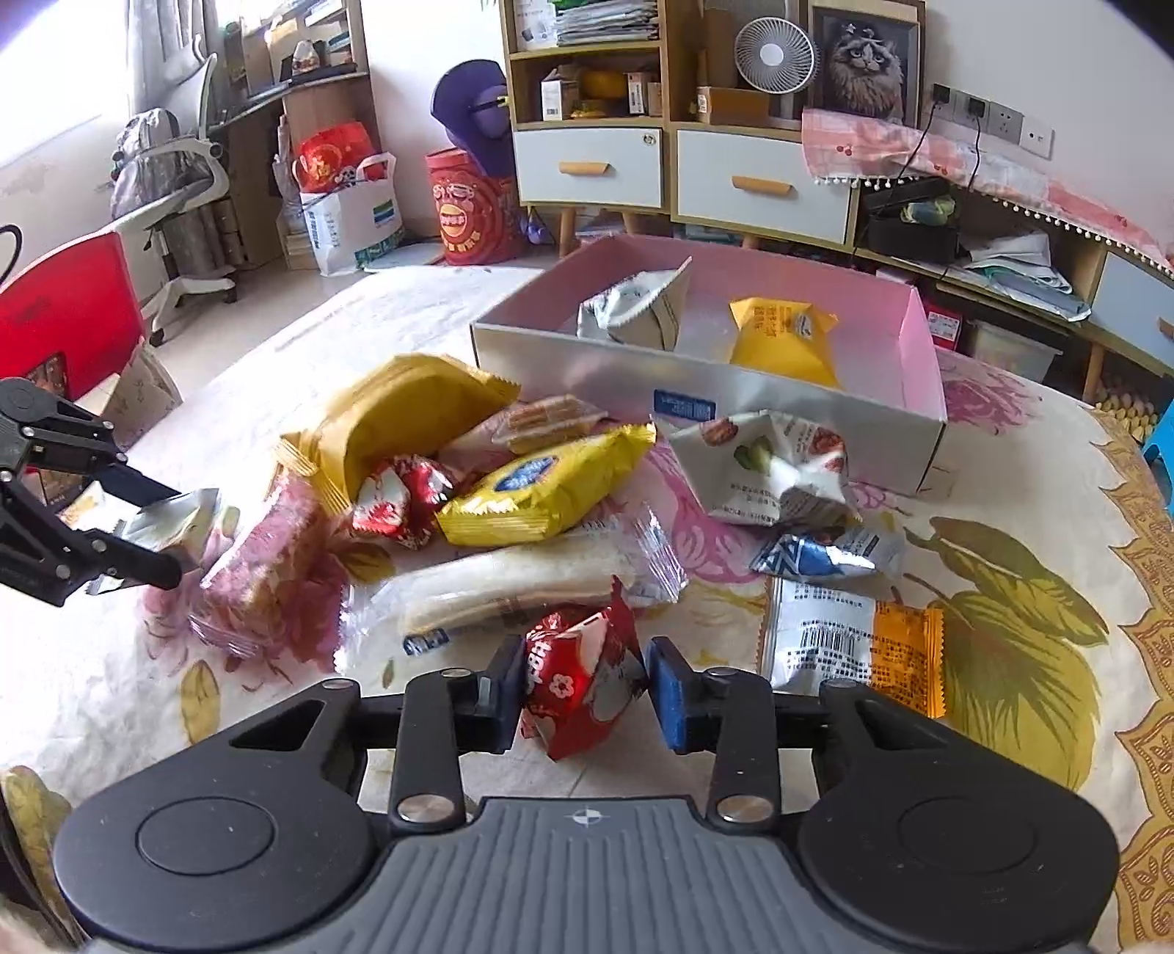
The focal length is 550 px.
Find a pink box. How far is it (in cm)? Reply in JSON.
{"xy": [662, 382], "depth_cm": 26.1}
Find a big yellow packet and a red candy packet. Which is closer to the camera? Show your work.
Big yellow packet: at (540, 494), depth: about 20.0 cm
Red candy packet: at (585, 664), depth: about 11.8 cm
Compare the depths: 11.8 < 20.0
Closer: red candy packet
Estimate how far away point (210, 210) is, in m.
1.632
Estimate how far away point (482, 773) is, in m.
0.160
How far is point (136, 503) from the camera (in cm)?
22.4
